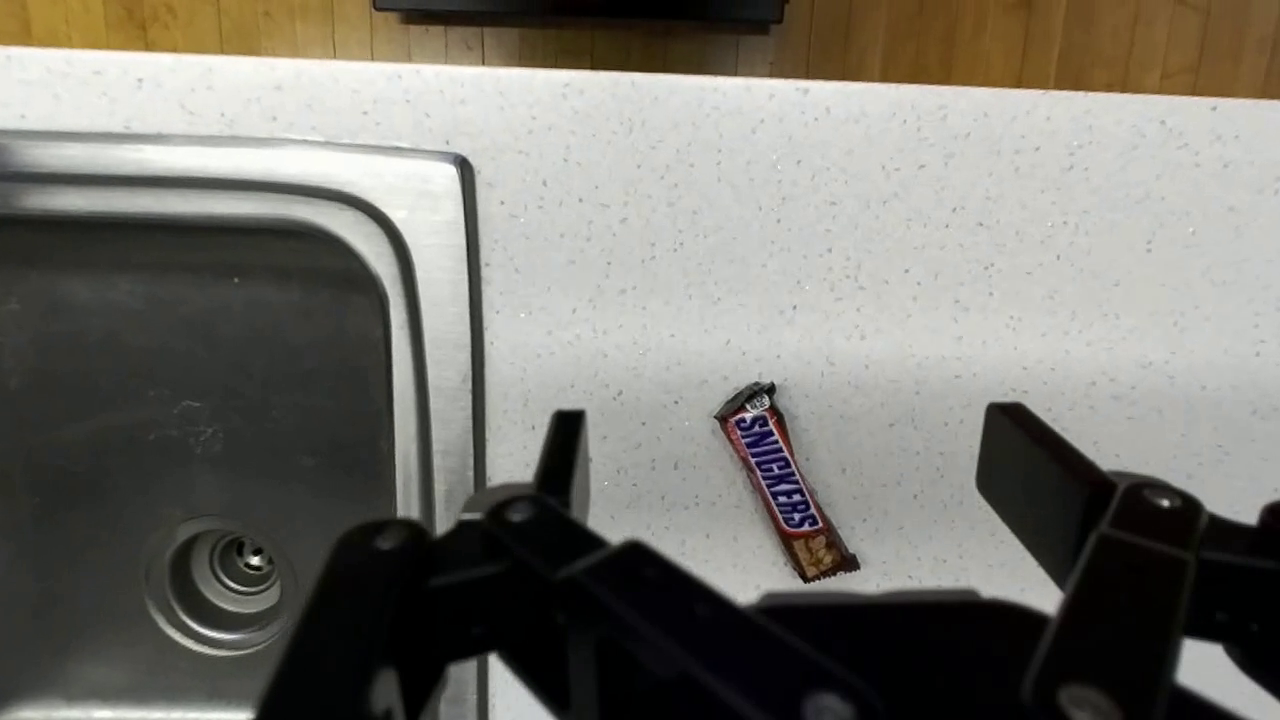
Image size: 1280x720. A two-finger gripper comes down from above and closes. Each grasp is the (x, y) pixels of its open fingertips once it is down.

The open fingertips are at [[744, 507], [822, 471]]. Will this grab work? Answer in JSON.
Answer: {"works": true}

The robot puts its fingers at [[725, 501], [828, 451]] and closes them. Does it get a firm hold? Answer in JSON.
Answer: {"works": true}

